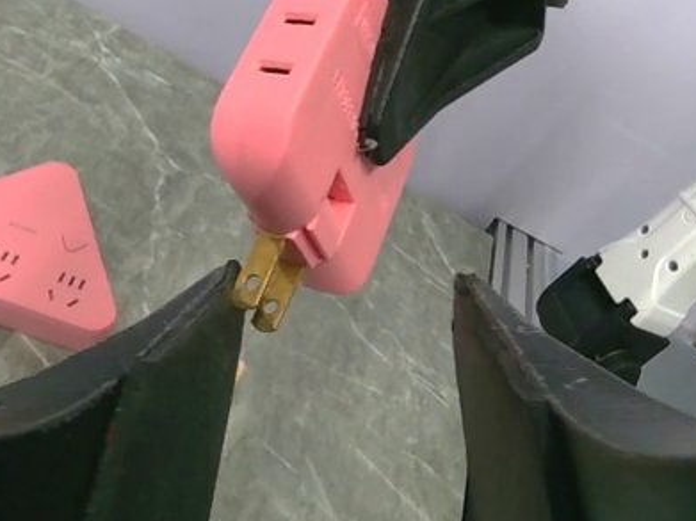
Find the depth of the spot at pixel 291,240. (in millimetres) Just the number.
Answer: 140
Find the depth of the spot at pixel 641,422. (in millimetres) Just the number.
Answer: 74
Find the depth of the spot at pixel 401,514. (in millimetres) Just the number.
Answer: 473
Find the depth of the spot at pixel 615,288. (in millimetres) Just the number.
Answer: 484
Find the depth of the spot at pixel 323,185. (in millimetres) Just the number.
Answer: 137
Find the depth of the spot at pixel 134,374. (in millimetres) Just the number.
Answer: 90
